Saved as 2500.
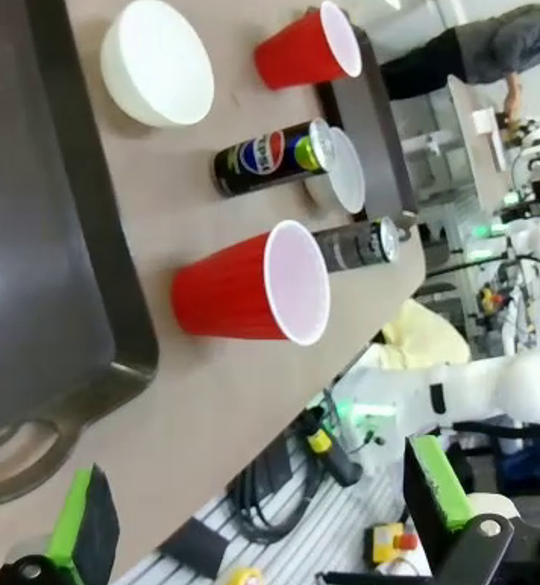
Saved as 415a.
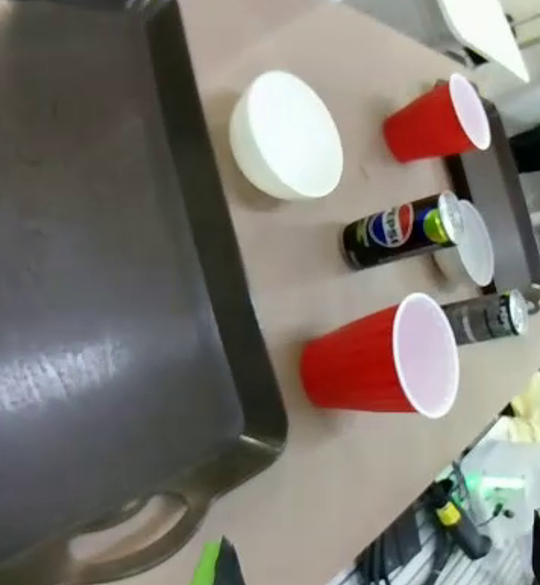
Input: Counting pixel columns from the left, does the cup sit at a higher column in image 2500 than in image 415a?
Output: No.
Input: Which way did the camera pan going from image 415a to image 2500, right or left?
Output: Right.
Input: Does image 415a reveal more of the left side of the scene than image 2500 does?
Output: Yes.
